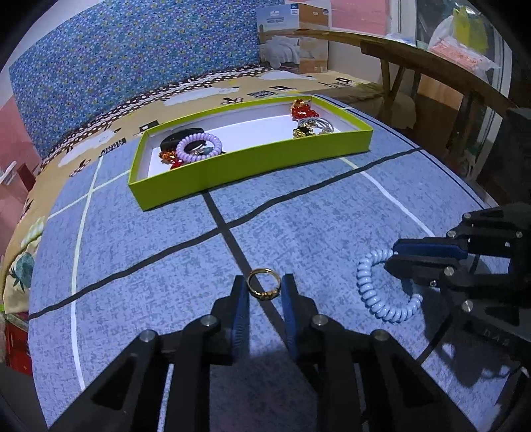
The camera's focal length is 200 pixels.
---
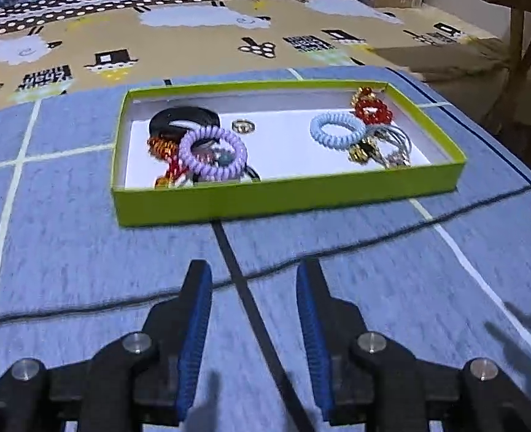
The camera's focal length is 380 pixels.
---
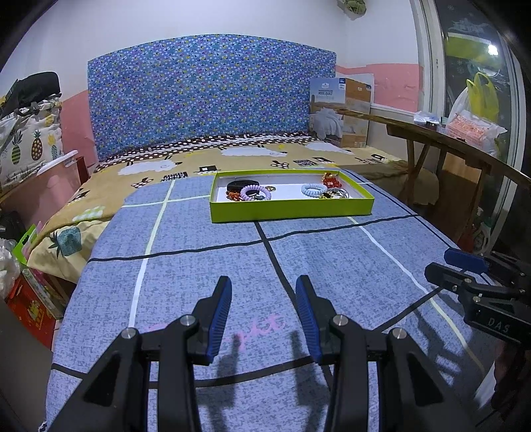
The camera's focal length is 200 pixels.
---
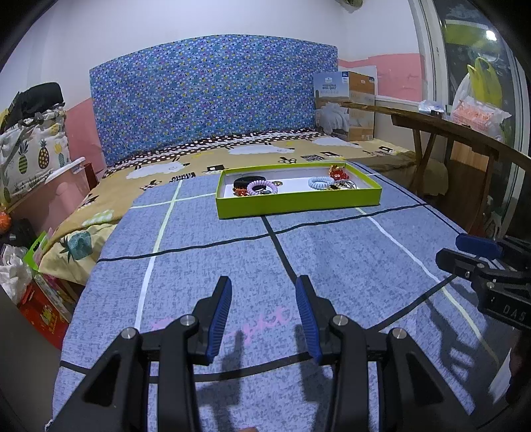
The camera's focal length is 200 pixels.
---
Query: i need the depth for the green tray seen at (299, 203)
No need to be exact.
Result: Approx. 30 cm
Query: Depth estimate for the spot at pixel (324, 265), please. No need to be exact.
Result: Approx. 21 cm
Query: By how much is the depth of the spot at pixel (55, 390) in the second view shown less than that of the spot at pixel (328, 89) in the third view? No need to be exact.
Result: 109 cm
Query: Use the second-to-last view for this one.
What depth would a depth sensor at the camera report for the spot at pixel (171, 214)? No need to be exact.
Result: Approx. 33 cm
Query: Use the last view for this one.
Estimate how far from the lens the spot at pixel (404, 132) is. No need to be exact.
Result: Approx. 105 cm
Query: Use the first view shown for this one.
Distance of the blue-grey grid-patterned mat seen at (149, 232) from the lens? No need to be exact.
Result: Approx. 16 cm
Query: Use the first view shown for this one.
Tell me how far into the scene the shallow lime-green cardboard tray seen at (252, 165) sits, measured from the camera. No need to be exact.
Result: Approx. 19 cm
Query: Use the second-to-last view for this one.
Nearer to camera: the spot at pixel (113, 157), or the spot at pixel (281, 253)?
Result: The spot at pixel (281, 253)
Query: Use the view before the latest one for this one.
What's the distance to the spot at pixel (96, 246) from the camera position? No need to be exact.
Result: Approx. 24 cm
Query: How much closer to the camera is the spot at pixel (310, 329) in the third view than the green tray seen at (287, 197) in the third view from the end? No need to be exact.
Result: 18 cm
